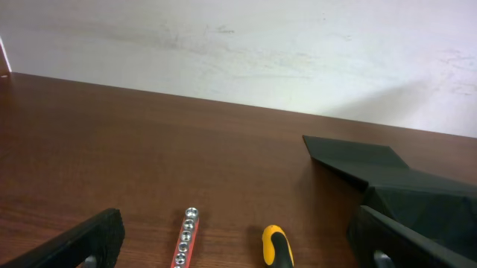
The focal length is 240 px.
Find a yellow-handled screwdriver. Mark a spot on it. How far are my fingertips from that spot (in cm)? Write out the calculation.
Where the fingertips would meet: at (237, 220), depth ~ 9.5 cm
Yellow-handled screwdriver: at (277, 249), depth ~ 24.3 cm
Ahead = object depth - fingertip depth = 24.3 - 9.5 = 14.8 cm
Right of the fingertips ~ 3.9 cm
Down from the fingertips ~ 8.2 cm
Distance = sqrt(ahead**2 + right**2 + down**2) = sqrt(14.8**2 + 3.9**2 + 8.2**2) = 17.4 cm
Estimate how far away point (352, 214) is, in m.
0.35
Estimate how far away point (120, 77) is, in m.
0.59
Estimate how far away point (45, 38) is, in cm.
54.7
